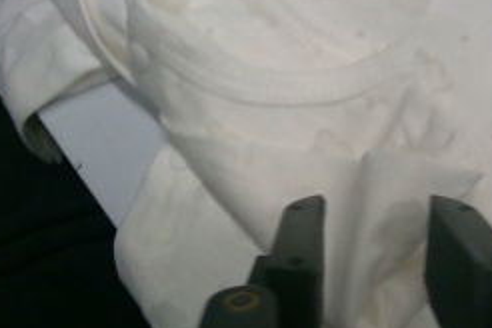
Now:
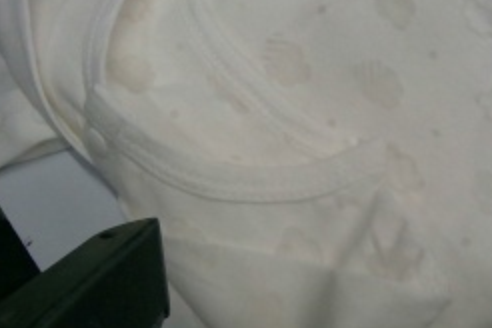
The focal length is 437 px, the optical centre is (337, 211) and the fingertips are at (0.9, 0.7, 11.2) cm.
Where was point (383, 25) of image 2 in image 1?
out of view
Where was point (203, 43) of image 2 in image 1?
out of view
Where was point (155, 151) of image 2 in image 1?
[192, 57]
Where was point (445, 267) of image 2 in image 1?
[476, 156]
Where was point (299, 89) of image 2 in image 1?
[328, 2]
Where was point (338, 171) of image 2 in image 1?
[368, 72]
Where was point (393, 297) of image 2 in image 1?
[423, 169]
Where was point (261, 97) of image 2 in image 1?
[291, 11]
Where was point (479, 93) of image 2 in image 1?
out of view
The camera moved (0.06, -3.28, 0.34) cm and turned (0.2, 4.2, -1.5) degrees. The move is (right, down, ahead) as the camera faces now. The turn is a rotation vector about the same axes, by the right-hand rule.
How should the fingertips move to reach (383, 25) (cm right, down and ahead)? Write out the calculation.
Match in image 1: out of view, so can't triangulate
Depth ≈ 16.4 cm
Right of the camera = (x - centre x) · depth / focal length = (383 - 337) · 16.4 / 437 = 1.7 cm
Down from the camera = (y - centre y) · depth / focal length = (25 - 211) · 16.4 / 437 = -7.0 cm
From the fingertips = (right, down, depth) - fingertips = (1.7, -7.0, 16.4) - (0.9, 0.7, 11.2) = (0.8, -7.7, 5.2) cm
Between the fingers? no
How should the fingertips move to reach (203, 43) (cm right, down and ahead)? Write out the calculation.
Match in image 1: out of view, so can't triangulate
Depth ≈ 16.3 cm
Right of the camera = (x - centre x) · depth / focal length = (203 - 337) · 16.3 / 437 = -5.0 cm
Down from the camera = (y - centre y) · depth / focal length = (43 - 211) · 16.3 / 437 = -6.3 cm
From the fingertips = (right, down, depth) - fingertips = (-5.0, -6.3, 16.3) - (0.9, 0.7, 11.2) = (-5.9, -7.0, 5.1) cm
Between the fingers? no
